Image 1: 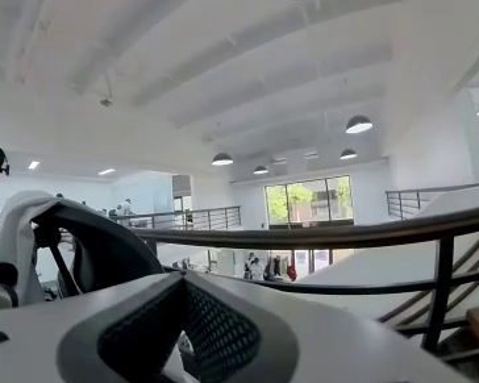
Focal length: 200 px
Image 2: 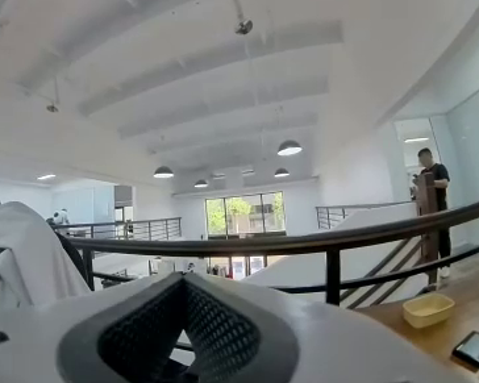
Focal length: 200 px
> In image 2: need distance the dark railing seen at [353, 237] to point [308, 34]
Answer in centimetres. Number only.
319
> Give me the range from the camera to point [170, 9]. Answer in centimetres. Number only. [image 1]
189
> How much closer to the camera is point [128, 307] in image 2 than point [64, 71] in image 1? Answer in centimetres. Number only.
207
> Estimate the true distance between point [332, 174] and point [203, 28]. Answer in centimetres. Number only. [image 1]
529
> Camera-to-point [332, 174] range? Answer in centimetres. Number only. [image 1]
610
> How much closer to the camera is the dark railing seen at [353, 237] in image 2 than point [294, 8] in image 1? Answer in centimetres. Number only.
133
